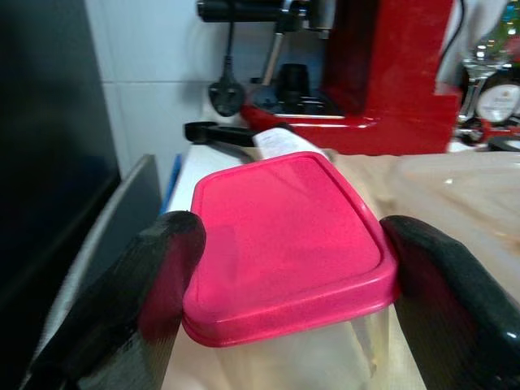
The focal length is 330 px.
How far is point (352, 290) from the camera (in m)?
0.085
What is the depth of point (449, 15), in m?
0.326
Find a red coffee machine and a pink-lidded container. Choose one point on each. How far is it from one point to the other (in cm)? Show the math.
Red coffee machine: at (376, 105), depth ≈ 36.1 cm
Pink-lidded container: at (291, 292), depth ≈ 8.7 cm
Difference in the image plane ≈ 17.1 cm
Depth difference = 36.1 − 8.7 = 27.4 cm
Distance = √(difference in the image plane² + depth difference²) = √(17.1² + 27.4²) = 32.3 cm
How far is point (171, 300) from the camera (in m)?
0.078
